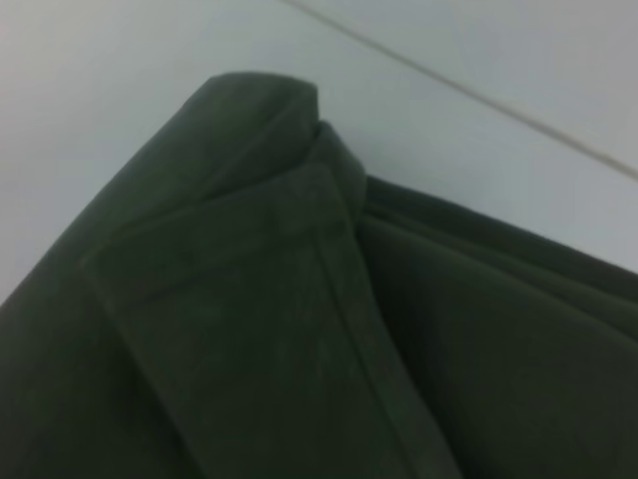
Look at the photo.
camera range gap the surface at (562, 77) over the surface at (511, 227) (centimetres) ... 5
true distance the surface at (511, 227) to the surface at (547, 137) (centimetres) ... 6
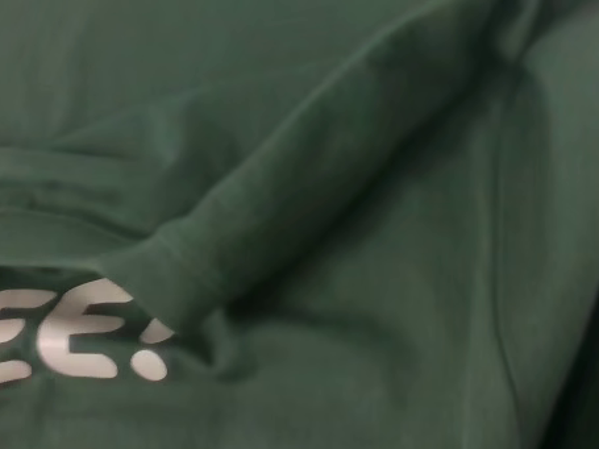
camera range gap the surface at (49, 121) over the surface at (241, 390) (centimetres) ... 10
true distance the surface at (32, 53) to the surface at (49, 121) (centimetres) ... 5
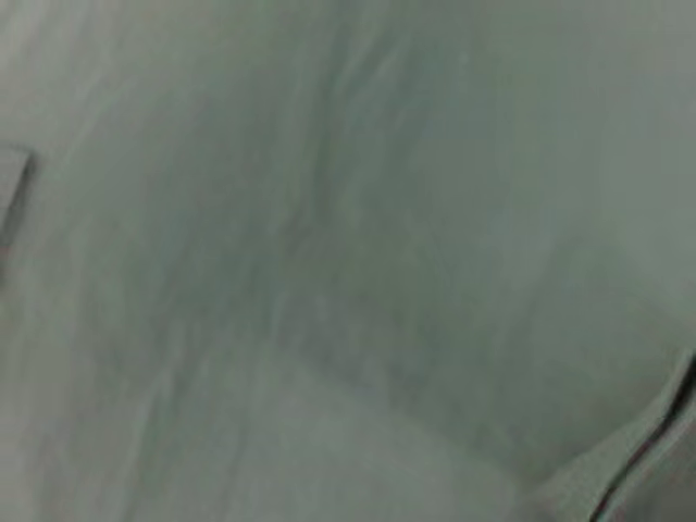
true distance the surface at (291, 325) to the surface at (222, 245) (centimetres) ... 5
